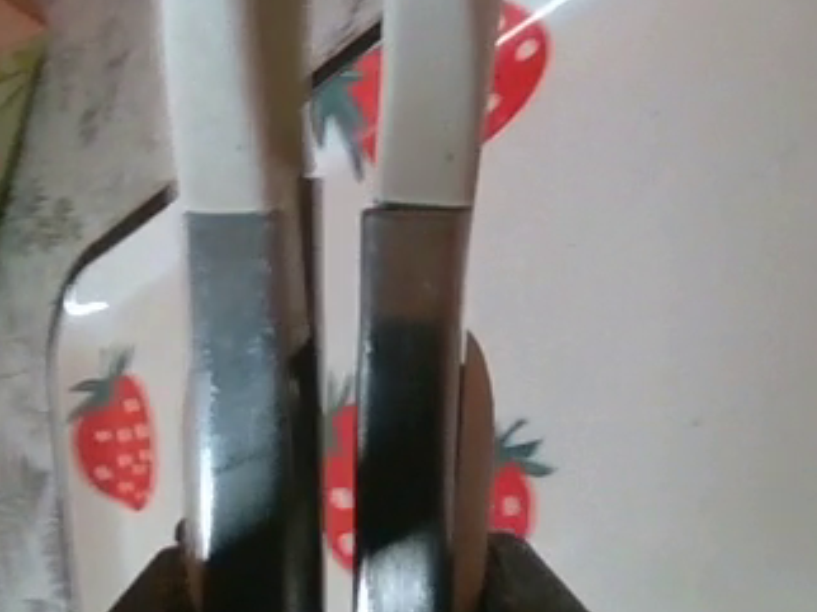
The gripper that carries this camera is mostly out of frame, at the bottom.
How far apart are the jaw tips and the strawberry-printed tray located at (800, 326), in centimetres? Just the number. 12.6
